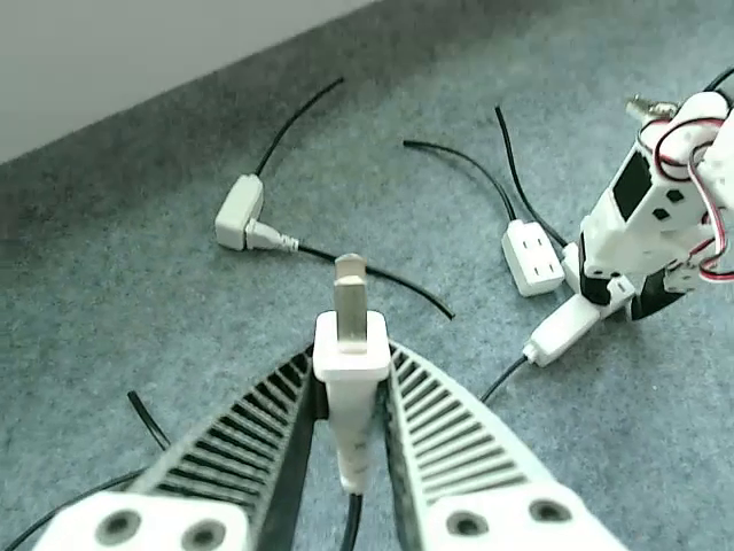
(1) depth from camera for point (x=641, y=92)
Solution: 47.7 cm
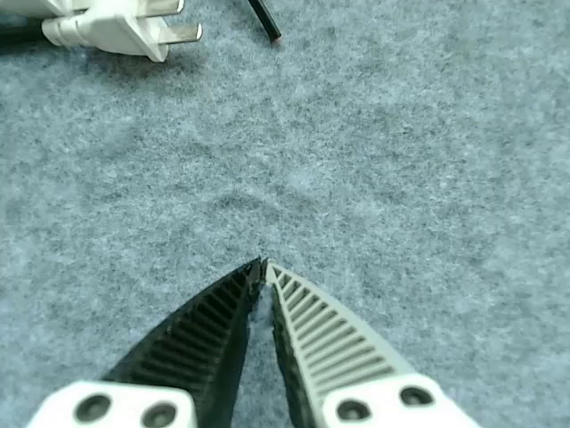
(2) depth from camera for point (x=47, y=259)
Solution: 13.4 cm
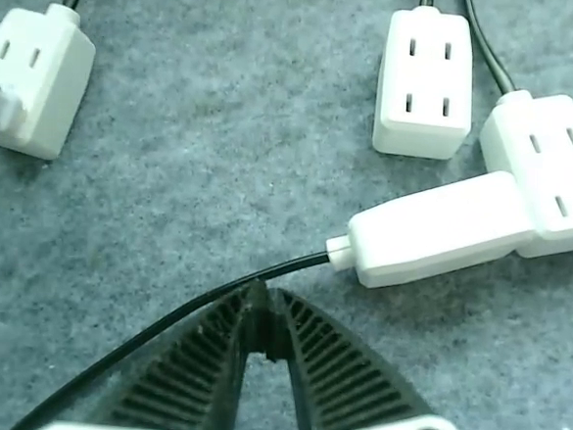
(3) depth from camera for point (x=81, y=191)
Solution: 16.4 cm
